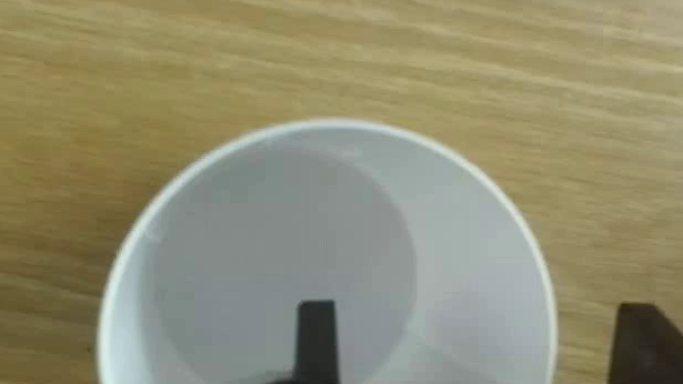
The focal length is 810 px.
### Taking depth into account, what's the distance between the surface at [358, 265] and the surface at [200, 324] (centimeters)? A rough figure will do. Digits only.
4

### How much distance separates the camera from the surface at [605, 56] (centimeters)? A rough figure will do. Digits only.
21

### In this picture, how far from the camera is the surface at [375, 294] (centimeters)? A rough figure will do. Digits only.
20

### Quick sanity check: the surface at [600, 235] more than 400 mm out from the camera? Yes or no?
No.

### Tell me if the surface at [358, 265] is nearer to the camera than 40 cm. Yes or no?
Yes.

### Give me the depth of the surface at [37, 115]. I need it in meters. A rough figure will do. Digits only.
0.19

